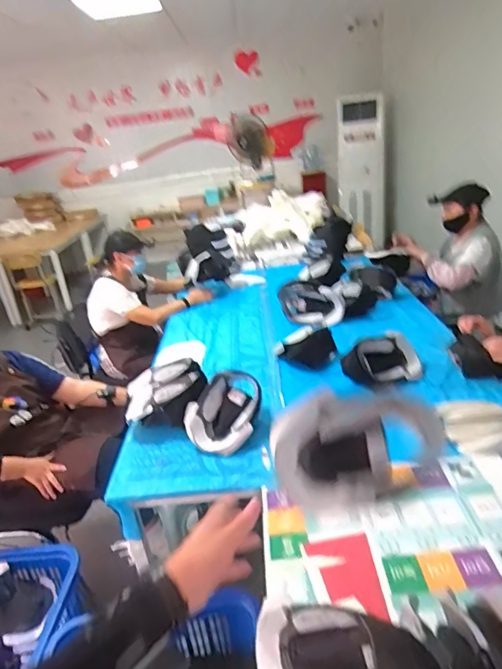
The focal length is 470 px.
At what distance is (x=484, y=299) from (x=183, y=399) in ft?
5.880

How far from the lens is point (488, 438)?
1266 millimetres

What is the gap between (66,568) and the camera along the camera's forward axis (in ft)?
4.968

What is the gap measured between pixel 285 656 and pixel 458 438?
775mm

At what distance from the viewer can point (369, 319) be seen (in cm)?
209.5

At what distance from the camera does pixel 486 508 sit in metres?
1.055

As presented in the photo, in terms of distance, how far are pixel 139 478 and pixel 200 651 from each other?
1.764 ft

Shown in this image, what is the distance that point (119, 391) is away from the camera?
186.9cm

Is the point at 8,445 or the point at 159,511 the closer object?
the point at 8,445

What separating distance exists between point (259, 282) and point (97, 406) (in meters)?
1.308

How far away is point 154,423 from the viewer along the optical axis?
145.9 cm

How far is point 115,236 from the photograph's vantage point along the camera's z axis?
2596mm

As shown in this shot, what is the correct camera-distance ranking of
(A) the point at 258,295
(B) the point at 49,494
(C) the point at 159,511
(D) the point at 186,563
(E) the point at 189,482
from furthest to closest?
(A) the point at 258,295 > (C) the point at 159,511 > (B) the point at 49,494 > (E) the point at 189,482 > (D) the point at 186,563

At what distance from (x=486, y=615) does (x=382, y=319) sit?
1.416 metres

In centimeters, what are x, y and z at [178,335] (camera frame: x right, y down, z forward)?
(-34.2, 0.5, 219.9)

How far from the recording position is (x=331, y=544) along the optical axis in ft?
3.375

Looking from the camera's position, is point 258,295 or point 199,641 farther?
point 258,295

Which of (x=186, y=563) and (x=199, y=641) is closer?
(x=186, y=563)

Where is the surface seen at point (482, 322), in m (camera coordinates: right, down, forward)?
(0.796, -0.041, 1.602)

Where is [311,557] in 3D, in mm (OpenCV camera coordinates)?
(129, 479, 1001)

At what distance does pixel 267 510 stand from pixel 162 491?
11.83 inches

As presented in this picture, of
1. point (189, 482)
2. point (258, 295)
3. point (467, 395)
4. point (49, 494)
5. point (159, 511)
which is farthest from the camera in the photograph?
point (258, 295)

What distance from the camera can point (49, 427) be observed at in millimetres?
1684
